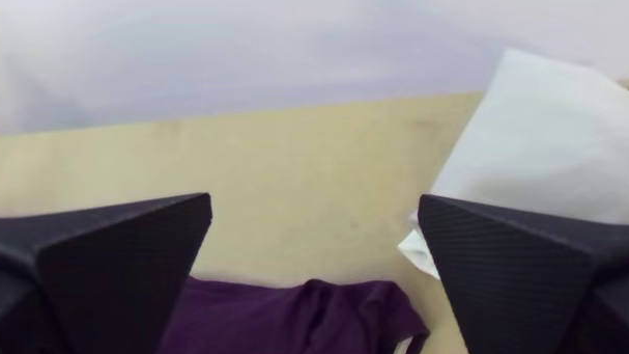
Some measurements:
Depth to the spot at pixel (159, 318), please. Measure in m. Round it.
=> 0.08m
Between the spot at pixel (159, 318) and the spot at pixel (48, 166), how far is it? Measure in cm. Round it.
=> 53cm
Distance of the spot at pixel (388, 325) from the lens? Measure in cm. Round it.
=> 24cm
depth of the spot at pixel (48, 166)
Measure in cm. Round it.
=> 45cm
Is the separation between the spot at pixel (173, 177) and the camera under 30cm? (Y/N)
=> N
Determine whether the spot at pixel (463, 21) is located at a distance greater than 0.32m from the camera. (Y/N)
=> Y
